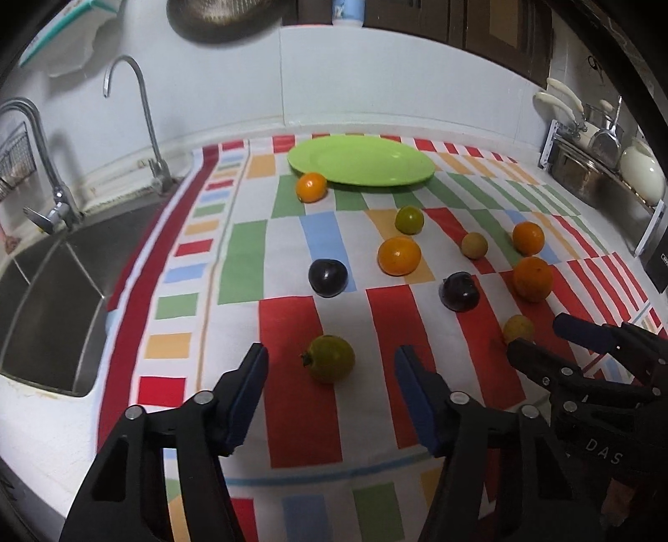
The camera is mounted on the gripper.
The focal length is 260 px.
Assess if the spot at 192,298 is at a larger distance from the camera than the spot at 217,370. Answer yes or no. Yes
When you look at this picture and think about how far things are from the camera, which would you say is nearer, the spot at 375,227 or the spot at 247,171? The spot at 375,227
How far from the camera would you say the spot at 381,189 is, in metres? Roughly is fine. 0.30 m
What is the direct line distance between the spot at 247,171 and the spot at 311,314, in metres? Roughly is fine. 0.28 m
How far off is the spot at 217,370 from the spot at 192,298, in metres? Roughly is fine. 0.07 m
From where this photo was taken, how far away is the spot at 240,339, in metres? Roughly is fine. 0.16 m
